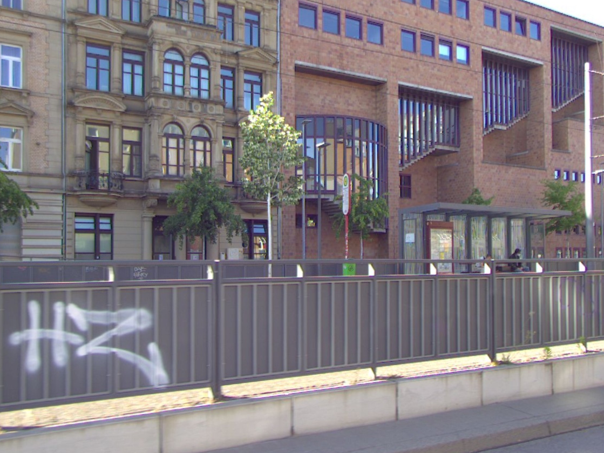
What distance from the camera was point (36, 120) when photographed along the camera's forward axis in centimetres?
2485

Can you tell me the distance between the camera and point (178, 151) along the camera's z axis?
91.6 feet

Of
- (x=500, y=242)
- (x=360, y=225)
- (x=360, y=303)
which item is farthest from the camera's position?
(x=360, y=225)

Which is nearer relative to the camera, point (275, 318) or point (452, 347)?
point (275, 318)

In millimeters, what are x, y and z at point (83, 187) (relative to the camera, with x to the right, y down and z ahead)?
(-10620, -1829, 24946)

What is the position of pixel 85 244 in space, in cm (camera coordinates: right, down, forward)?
(-1107, 90, 2617)

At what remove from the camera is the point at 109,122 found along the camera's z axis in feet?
87.5

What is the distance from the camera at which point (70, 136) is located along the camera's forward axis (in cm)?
2564

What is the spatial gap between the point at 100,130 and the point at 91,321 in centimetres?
2913

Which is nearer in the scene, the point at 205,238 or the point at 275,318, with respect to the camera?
the point at 275,318

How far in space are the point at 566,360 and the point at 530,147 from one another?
45.2 meters

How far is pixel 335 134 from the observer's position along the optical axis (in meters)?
33.2

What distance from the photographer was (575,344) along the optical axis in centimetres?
594

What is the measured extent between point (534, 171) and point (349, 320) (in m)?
45.5

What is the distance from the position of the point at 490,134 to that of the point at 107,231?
35165 mm

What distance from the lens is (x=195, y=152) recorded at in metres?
28.4

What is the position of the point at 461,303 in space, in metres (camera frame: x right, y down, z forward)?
(1.46, 0.69, 5.05)

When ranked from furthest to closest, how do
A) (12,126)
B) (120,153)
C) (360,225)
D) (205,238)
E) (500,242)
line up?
(360,225) > (205,238) > (120,153) > (12,126) > (500,242)

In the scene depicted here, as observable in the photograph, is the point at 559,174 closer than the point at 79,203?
No

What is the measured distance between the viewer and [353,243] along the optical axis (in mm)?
36472

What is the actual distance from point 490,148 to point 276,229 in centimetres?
2536

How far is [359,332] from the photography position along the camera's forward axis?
172 inches

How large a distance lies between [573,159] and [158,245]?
3707 centimetres
